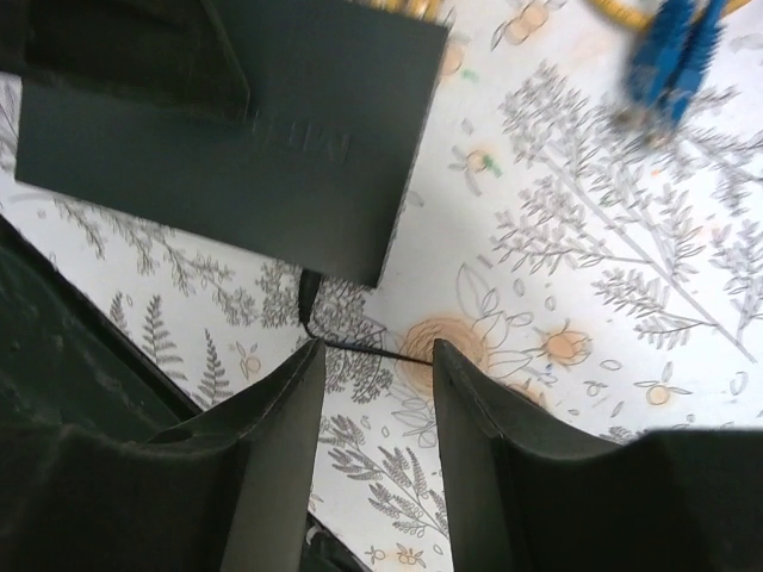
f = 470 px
Test item: indicate whether the floral cloth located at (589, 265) is located left or right of the gripper.
right
How far does the blue plug located at (656, 60) sit to either side of the jaws (cm)? A rough figure will do. Spell it out.
right ten centimetres
How far away from the viewer does the blue plug located at (656, 60) sit (cm)? A rough figure will do. Spell it out.
seventeen centimetres
Measured only along the gripper's pointing direction, how far away from the fingertips is the floral cloth (cm)? A rough figure will do. Spell it out.
six centimetres
